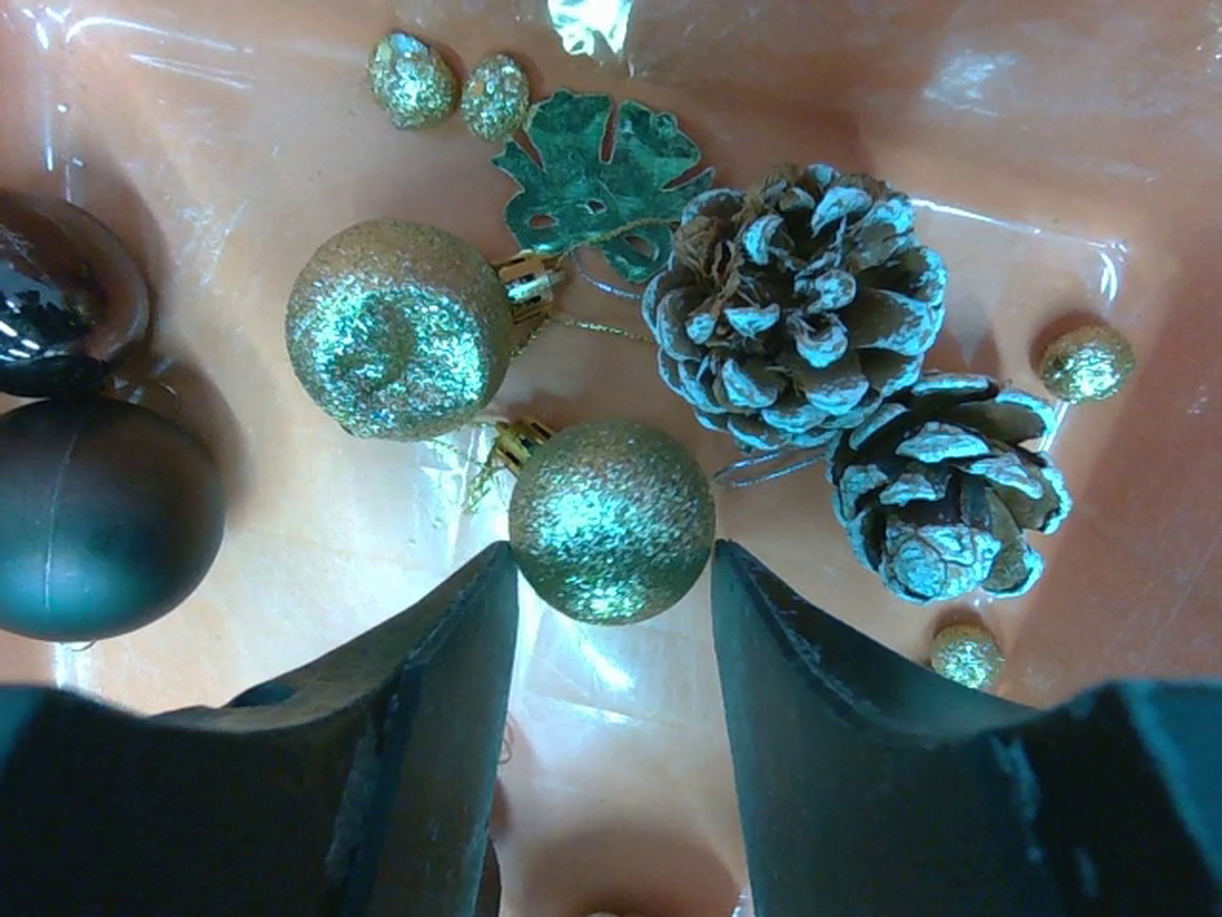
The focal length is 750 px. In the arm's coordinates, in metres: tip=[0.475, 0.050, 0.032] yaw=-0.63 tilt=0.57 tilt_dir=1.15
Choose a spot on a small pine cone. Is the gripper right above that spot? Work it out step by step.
Small pine cone: at (795, 310)
Spot straight below the gripper: (609, 564)
Error right in the picture ≈ 0.031 m
Error up in the picture ≈ 0.053 m
Picture right, in the arm's axes = (cos(yaw), sin(yaw)) = (cos(-0.63), sin(-0.63)) = (0.808, -0.589)
Picture up, in the arm's axes = (-sin(yaw), cos(yaw)) = (0.589, 0.808)
Move = error right * picture right + error up * picture up = 0.031 * (0.808, -0.589) + 0.053 * (0.589, 0.808) = (0.056, 0.025) m
Goal = tip + move = (0.475, 0.050) + (0.056, 0.025) = (0.531, 0.075) m
Distance to move = sqrt(0.056^2 + 0.025^2) = 0.061 m
Lined up (within 0.02 m)? 0.061 >= 0.02, so no
